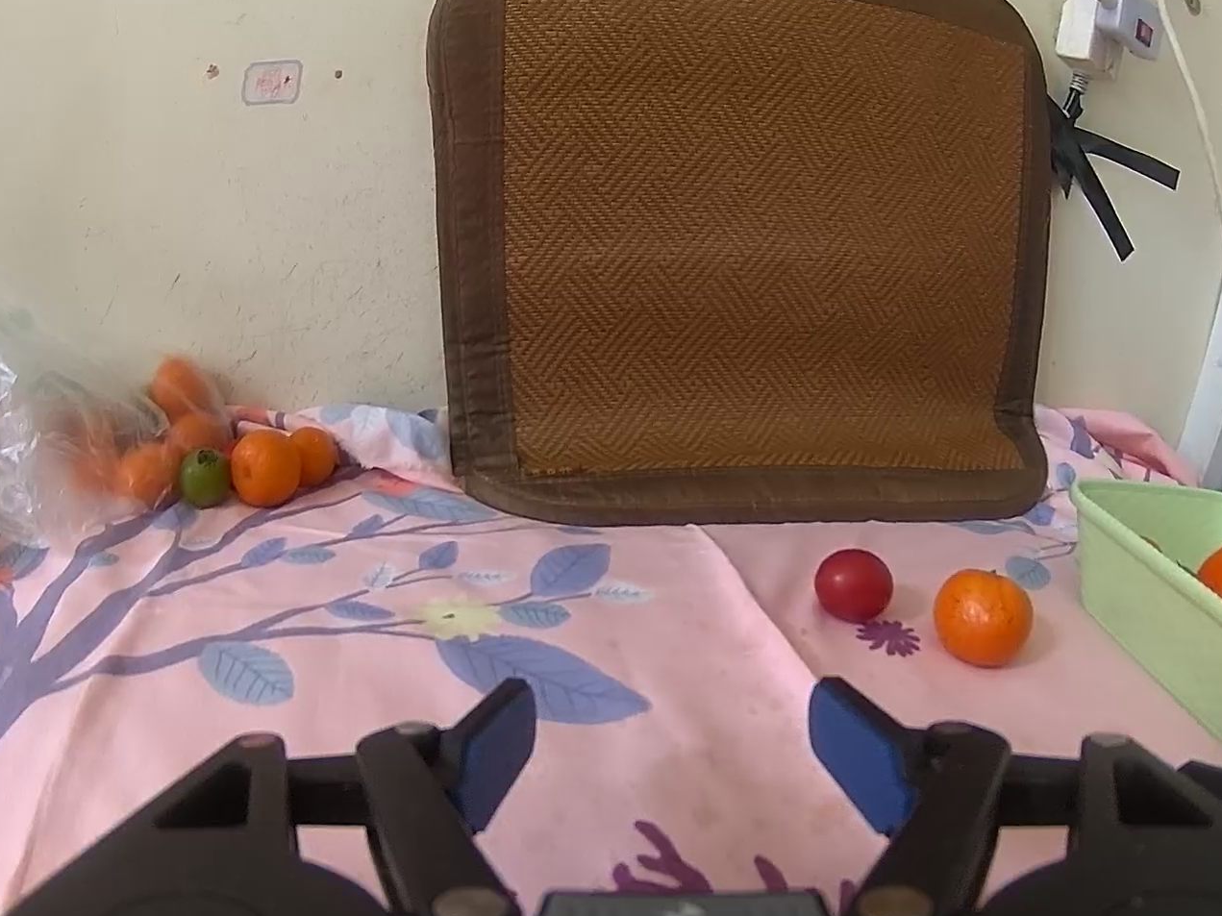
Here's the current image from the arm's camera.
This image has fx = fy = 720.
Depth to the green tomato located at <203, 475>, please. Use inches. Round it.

about 11 inches

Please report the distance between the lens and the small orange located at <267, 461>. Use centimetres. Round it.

about 30 centimetres

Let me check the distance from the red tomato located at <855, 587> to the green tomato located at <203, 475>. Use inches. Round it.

about 12 inches

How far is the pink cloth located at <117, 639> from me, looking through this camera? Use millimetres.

about 189 millimetres

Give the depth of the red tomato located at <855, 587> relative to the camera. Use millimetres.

about 260 millimetres

